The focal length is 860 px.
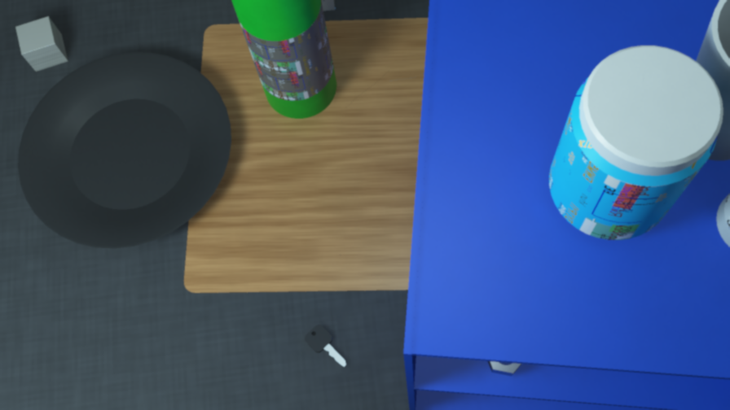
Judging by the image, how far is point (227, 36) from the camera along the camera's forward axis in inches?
36.49

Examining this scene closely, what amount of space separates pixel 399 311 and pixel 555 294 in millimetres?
298

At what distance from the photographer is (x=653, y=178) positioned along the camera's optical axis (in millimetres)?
445

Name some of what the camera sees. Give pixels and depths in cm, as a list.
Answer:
- plate (125,150): 88.0 cm
- block (41,44): 89.6 cm
- key (323,342): 79.7 cm
- jar (634,141): 43.5 cm

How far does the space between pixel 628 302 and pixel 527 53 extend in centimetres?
18.3

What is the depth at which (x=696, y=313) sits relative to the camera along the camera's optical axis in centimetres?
51.5

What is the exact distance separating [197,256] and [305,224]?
4.34 inches

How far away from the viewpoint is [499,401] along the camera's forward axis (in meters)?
0.765

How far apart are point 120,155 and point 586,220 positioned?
53.2cm

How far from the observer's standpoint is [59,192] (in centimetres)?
86.1

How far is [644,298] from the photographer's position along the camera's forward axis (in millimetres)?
520

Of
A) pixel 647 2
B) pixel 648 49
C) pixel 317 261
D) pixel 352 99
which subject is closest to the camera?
pixel 648 49

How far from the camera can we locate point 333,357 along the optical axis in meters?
0.793

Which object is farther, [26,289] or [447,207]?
[26,289]

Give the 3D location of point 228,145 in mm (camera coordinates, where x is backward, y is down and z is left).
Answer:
(-856, -60, 137)

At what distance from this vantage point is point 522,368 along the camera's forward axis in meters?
0.642

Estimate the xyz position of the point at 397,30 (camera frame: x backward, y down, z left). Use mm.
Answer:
(-916, -187, -34)

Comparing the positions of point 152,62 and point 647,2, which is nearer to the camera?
point 647,2
